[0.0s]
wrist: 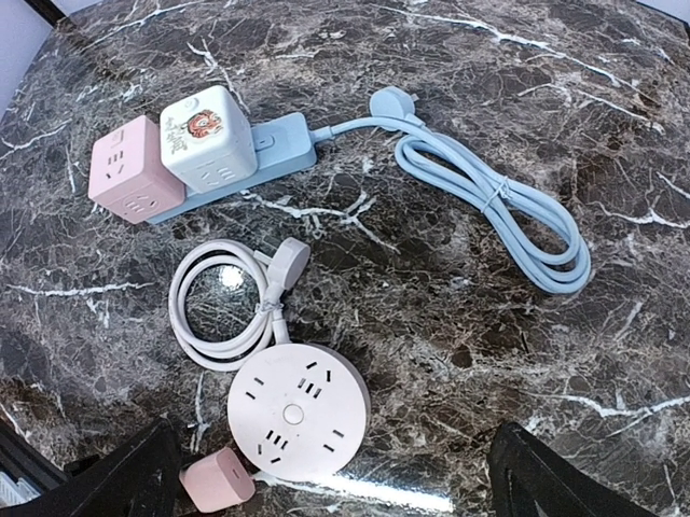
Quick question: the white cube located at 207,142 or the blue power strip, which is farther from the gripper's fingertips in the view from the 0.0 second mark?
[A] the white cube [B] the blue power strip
[B]

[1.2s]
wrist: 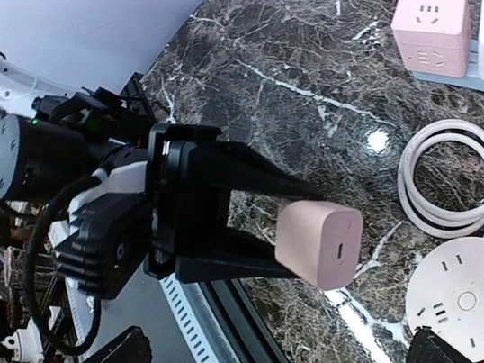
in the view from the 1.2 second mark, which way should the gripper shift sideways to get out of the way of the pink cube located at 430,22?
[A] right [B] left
[B]

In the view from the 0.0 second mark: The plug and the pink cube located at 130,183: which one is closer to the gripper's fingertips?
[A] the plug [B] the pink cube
[A]

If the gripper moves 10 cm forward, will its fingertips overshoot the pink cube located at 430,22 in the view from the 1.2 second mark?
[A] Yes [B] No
[B]

